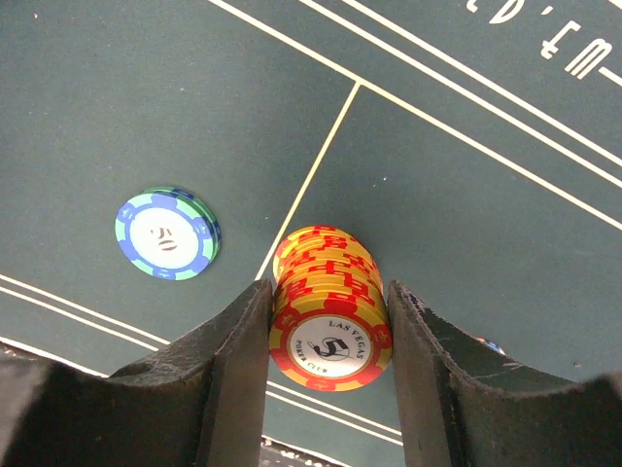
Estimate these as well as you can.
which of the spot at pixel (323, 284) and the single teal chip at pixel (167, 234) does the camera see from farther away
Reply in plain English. In terms of distance to the camera, between the spot at pixel (323, 284) and the single teal chip at pixel (167, 234) the larger belongs to the single teal chip at pixel (167, 234).
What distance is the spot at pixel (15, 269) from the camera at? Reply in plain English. The scene depth at the spot at pixel (15, 269) is 19.8 cm.
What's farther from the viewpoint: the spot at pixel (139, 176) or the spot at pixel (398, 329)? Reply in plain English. In terms of distance to the camera, between the spot at pixel (139, 176) and the spot at pixel (398, 329) the larger belongs to the spot at pixel (139, 176).
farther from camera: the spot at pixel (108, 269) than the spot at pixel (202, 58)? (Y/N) Y
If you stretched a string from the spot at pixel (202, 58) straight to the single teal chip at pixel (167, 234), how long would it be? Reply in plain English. distance from the spot at pixel (202, 58) to the single teal chip at pixel (167, 234) is roughly 6.8 cm
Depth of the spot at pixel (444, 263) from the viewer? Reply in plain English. The camera sees the spot at pixel (444, 263) at a depth of 17.2 cm.
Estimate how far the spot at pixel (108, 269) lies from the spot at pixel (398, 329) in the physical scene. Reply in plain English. The real-world distance between the spot at pixel (398, 329) and the spot at pixel (108, 269) is approximately 13.5 cm.
